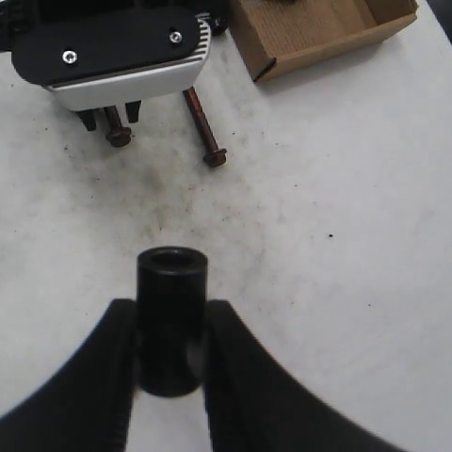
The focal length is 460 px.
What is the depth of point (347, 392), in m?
0.361
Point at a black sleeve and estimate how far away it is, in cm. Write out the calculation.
Pixel: (170, 315)
Edges: (171, 246), (171, 397)
Size in pixels = 397 - 246 = 151 px
True size ≈ 3.6 cm
Depth = focal length · true size / size in pixels = 460 · 3.6 / 151 = 11.0 cm
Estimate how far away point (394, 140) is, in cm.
42.1
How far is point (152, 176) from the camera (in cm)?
36.3
